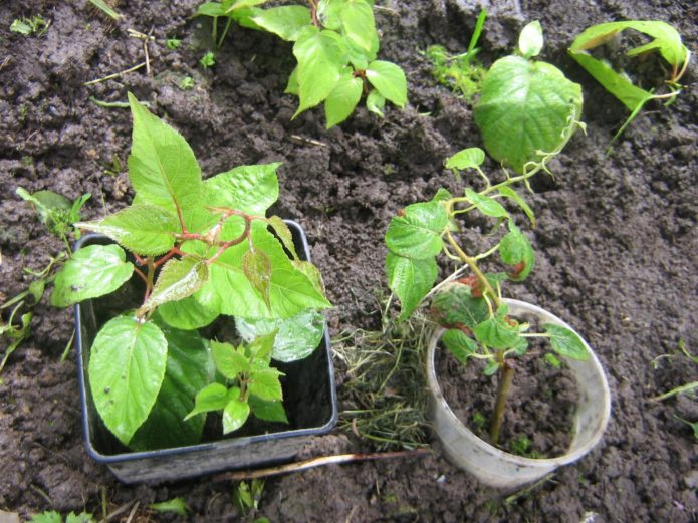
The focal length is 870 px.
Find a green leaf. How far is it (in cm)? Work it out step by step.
Location: (243, 292)
Endpoints: (209, 277), (321, 292)
Span in pixels = √((321 - 209)² + (292 - 277)²) = 113 px
Actual span ≈ 4.9 cm
Depth = focal length · actual span / span in pixels = 870 · 4.9 / 113 = 37.7 cm
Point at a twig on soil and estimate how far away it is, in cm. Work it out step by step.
Location: (315, 463)
Endpoints: (213, 479), (426, 449)
Span in pixels = √((426 - 213)² + (479 - 449)²) = 215 px
Actual span ≈ 11.1 cm
Depth = focal length · actual span / span in pixels = 870 · 11.1 / 215 = 44.9 cm
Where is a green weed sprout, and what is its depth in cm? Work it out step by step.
Location: (473, 290)
Endpoints: (447, 160), (497, 439)
Span in pixels = √((497 - 447)² + (439 - 160)²) = 283 px
Actual span ≈ 14.0 cm
Depth = focal length · actual span / span in pixels = 870 · 14.0 / 283 = 43.0 cm
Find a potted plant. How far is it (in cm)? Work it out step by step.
Location: (184, 326)
Endpoints: (130, 94), (214, 468)
Span in pixels = √((214 - 130)² + (468 - 94)²) = 383 px
Actual span ≈ 16.7 cm
Depth = focal length · actual span / span in pixels = 870 · 16.7 / 383 = 37.9 cm
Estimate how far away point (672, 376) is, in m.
0.503
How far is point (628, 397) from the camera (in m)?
0.493
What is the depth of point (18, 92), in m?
0.484
